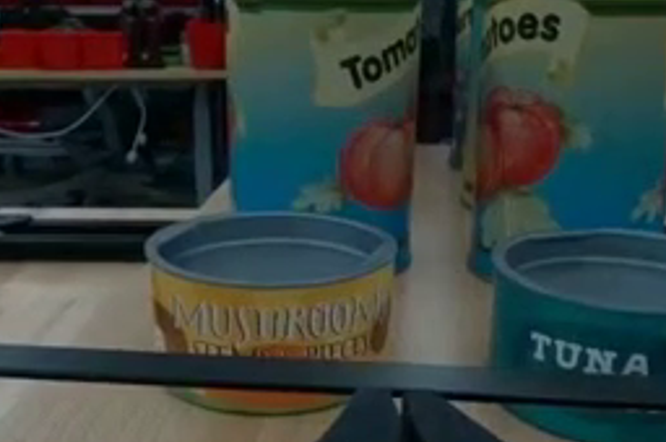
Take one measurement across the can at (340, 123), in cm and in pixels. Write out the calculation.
Real span ≈ 6.1 cm
Edges: (232, 123), (414, 123)
Apparent span = 414 − 232 = 182 px
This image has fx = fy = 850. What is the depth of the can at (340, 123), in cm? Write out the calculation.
Depth = focal length × real span / apparent span = 850 × 6.1 / 182 = 28.5 cm
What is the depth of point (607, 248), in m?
0.232
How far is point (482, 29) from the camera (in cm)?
27.5
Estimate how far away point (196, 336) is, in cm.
20.2
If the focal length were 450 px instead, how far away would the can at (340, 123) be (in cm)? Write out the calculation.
Depth = focal length × real span / apparent span = 450 × 6.1 / 182 = 15.1 cm
